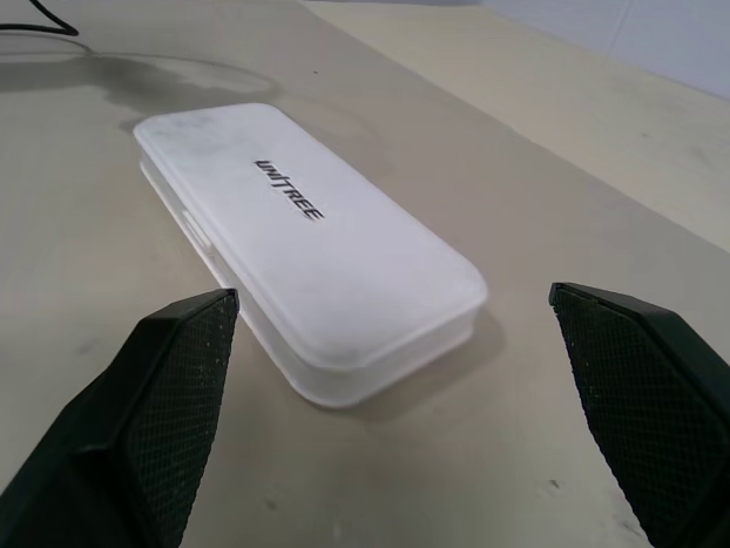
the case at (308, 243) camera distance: 19.4cm
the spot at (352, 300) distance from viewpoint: 17.0cm
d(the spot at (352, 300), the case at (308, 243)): 3.8cm
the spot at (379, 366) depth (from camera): 16.0cm
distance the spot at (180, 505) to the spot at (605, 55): 73.7cm
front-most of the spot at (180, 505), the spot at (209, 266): the spot at (180, 505)
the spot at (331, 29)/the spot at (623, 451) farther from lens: the spot at (331, 29)
